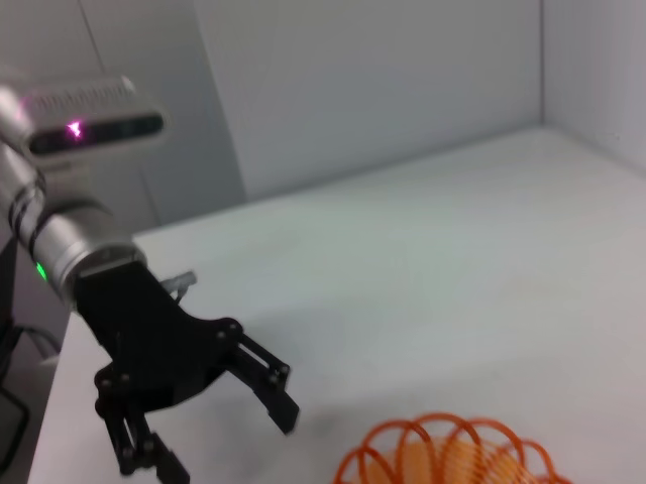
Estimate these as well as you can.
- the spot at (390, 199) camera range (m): 0.697
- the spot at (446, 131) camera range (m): 0.792
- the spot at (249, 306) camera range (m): 0.563
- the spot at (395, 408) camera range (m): 0.418
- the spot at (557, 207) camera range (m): 0.605
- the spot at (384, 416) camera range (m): 0.413
